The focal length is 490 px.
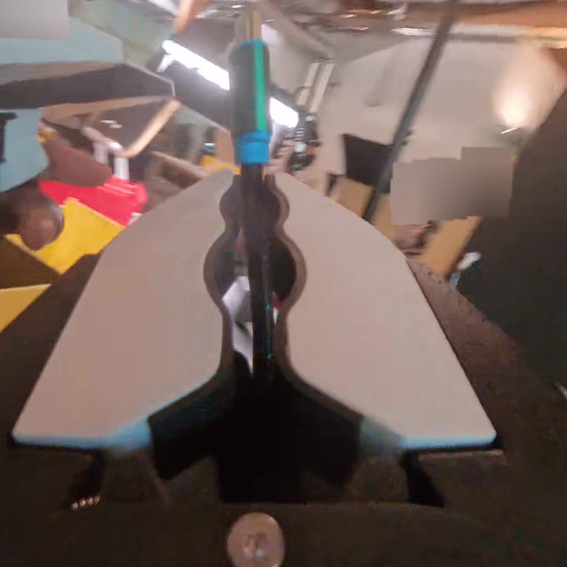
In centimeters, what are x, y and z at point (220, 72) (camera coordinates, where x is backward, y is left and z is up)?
(-82.4, 11.5, 39.0)

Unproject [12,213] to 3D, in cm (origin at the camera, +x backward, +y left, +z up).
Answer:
(-17.2, 10.1, 2.8)

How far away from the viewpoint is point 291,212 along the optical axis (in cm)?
10.8

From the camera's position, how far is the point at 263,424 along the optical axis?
0.112 meters

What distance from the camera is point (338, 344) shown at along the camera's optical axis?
0.264ft

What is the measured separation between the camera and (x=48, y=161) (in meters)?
0.181

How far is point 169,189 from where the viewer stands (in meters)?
4.315

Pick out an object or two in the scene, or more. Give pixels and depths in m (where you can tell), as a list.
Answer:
- plug [250, 92]: 0.118 m
- HDMI cable [256, 262]

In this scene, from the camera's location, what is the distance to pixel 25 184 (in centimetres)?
17.8

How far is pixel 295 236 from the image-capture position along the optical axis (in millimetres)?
101

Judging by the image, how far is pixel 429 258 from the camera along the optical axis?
606 mm
